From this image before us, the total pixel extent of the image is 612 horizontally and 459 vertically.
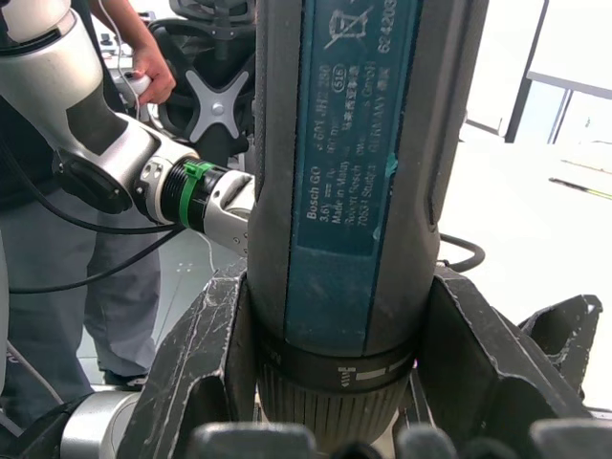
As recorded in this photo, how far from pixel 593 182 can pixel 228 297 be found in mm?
600

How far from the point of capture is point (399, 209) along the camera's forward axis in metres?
0.061

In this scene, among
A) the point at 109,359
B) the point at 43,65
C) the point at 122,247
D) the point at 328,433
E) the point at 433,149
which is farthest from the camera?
the point at 109,359

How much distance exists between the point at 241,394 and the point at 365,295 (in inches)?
1.07

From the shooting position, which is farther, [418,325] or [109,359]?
[109,359]

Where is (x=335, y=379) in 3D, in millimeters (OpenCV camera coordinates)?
(5, 30, 74)

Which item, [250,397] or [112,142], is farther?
[112,142]

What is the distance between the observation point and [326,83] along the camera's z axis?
0.186 feet

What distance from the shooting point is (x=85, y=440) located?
11.69 inches

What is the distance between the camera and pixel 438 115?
59 mm

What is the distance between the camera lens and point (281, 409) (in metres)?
0.084

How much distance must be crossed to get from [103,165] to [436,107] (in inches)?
10.61

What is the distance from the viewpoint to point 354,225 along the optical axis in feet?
0.202

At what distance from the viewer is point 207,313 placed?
67 mm

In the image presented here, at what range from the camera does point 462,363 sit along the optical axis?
0.211ft

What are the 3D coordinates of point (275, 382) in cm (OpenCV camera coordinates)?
(-0.7, 3.3, 8.0)

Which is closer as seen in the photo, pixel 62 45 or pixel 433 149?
pixel 433 149

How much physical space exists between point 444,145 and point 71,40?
26.2 centimetres

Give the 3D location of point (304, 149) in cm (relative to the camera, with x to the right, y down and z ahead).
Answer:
(0.0, -1.2, 6.0)

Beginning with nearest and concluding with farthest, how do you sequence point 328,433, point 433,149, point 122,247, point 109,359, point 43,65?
point 433,149
point 328,433
point 43,65
point 122,247
point 109,359

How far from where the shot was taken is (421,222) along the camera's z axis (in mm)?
63

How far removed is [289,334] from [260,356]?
1.3 cm

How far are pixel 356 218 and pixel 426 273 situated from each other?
0.73 inches
